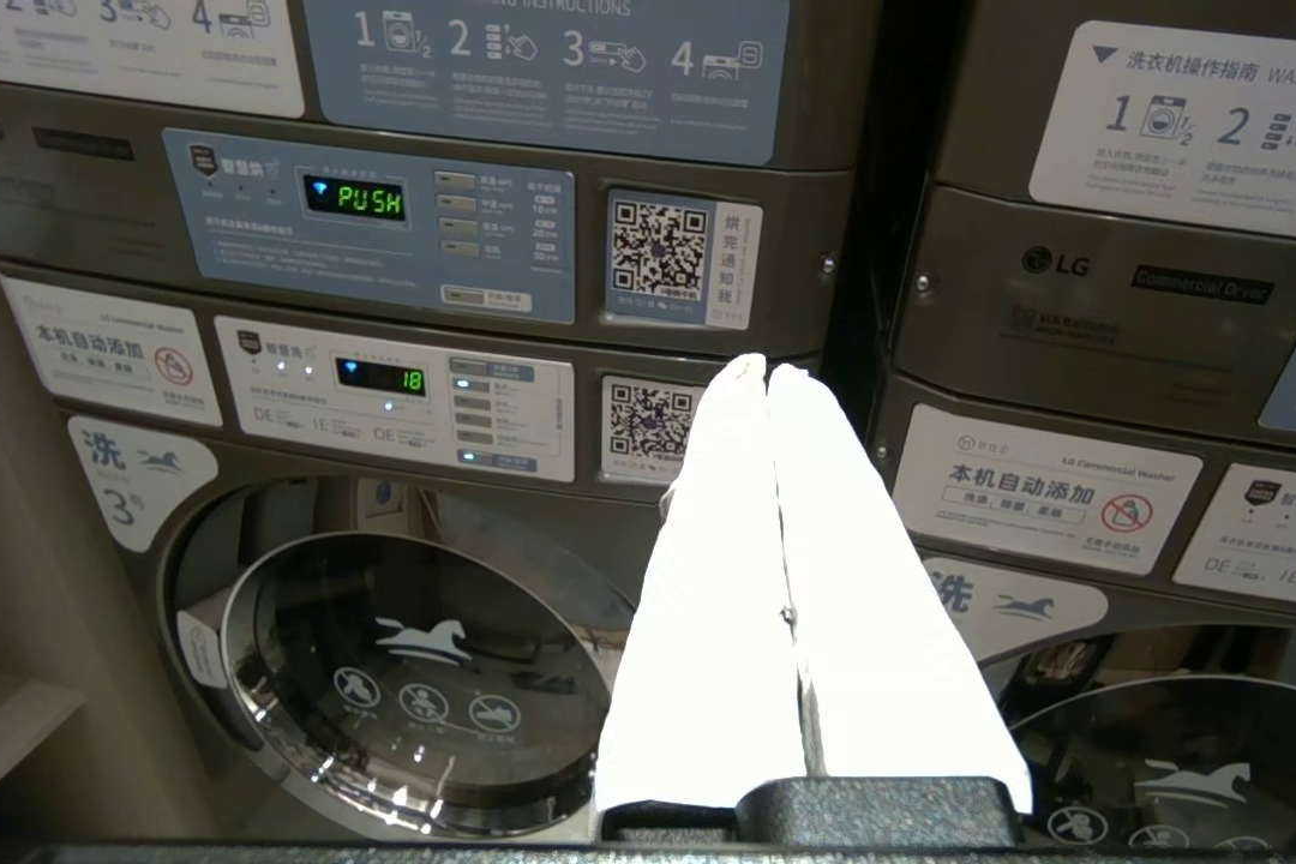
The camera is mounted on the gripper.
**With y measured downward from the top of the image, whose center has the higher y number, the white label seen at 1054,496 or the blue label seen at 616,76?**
The white label

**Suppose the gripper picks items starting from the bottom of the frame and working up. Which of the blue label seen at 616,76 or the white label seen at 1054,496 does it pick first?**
The white label

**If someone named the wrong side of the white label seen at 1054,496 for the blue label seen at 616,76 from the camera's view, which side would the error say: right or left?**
Right

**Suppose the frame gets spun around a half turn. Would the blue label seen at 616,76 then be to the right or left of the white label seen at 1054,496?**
Right

